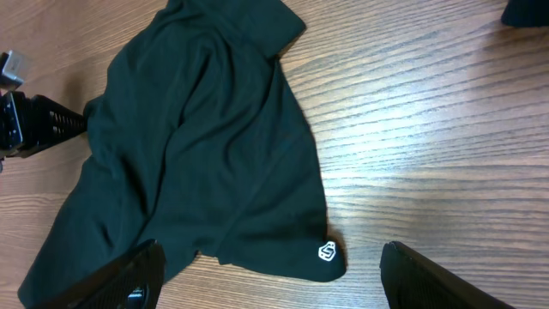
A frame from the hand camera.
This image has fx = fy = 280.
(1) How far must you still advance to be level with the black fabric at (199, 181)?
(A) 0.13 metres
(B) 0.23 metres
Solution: B
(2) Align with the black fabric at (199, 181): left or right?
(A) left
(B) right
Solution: A
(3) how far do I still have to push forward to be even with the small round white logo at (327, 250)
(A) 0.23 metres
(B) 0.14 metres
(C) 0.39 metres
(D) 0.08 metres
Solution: B
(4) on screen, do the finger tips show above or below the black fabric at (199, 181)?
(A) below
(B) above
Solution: A
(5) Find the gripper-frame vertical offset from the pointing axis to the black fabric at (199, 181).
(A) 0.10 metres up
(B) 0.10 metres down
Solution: B
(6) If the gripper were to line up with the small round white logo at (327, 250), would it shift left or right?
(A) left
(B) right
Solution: B
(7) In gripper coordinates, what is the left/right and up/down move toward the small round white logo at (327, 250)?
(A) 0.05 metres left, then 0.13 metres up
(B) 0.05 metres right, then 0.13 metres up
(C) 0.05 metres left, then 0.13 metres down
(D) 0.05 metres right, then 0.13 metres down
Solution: D
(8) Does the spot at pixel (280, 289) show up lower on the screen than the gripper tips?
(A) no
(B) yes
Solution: B
